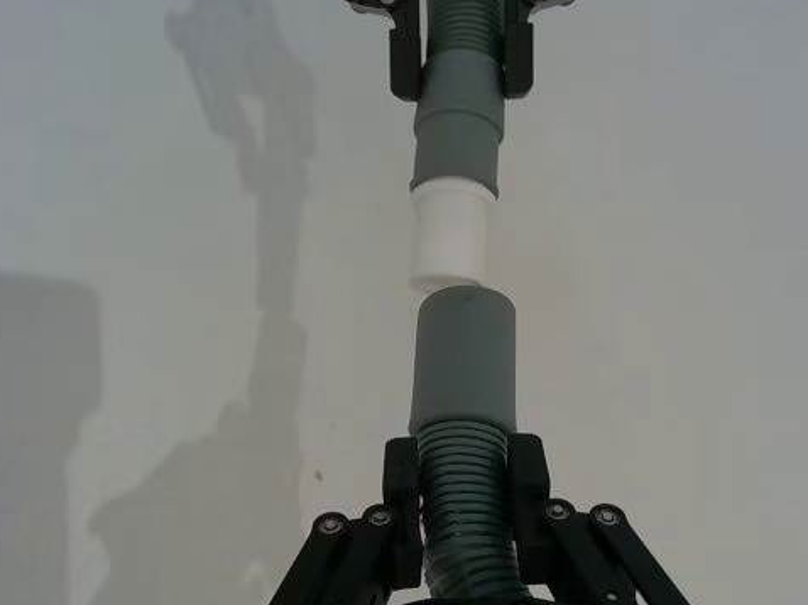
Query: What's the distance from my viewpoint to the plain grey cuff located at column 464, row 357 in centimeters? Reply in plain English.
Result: From the viewpoint of this photo, the plain grey cuff located at column 464, row 357 is 16.4 centimetres away.
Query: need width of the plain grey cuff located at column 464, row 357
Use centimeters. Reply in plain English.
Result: The real-world width of the plain grey cuff located at column 464, row 357 is close to 2.5 centimetres.
